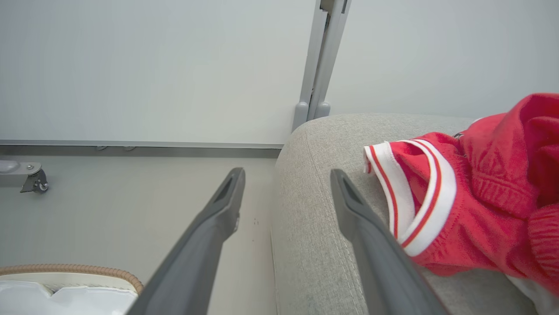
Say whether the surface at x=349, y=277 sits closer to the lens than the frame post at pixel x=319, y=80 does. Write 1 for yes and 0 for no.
1
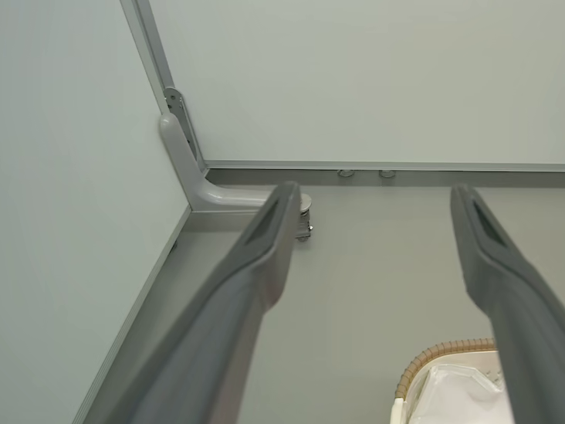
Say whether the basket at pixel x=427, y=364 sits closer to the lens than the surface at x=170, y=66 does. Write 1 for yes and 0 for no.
1
